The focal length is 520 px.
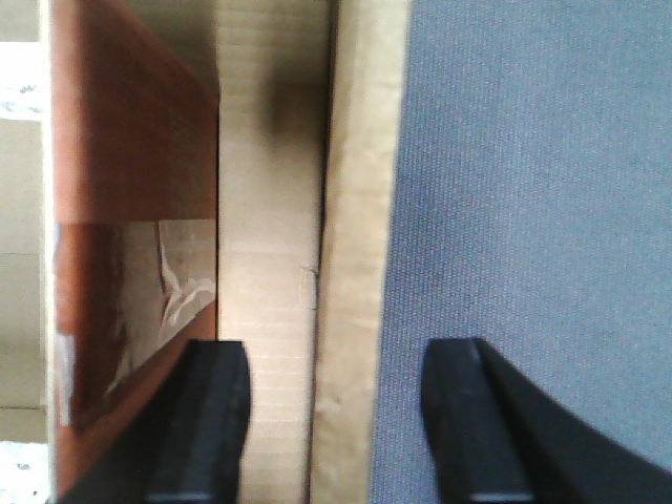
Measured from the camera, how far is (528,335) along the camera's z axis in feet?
0.844

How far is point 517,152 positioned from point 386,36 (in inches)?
7.82

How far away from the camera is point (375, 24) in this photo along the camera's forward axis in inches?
2.66

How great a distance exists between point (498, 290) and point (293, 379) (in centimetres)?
10.9

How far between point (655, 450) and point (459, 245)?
144 millimetres

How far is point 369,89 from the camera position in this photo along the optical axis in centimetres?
6.8

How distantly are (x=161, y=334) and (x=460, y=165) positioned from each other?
16.1 centimetres

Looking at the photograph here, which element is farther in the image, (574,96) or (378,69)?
(574,96)

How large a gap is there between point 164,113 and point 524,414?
4.71 inches

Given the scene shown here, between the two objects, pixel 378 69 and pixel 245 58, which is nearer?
pixel 378 69

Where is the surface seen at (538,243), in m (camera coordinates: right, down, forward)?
(0.098, 0.004, 0.253)

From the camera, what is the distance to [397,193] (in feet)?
0.810

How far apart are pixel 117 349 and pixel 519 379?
0.278 ft

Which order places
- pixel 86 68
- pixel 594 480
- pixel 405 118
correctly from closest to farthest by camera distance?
1. pixel 594 480
2. pixel 86 68
3. pixel 405 118

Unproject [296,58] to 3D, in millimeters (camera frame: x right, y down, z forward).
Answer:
(-19, -85, 250)

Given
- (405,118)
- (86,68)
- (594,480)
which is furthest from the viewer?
(405,118)

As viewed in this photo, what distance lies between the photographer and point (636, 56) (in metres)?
0.248

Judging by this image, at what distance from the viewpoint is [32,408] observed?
25.0 centimetres

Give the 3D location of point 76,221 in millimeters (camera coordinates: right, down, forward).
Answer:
(-49, -3, 99)

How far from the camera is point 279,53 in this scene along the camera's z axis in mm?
250

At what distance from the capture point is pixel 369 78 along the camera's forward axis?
0.068 meters

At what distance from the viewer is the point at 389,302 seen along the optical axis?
0.255m

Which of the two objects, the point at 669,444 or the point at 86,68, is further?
the point at 669,444
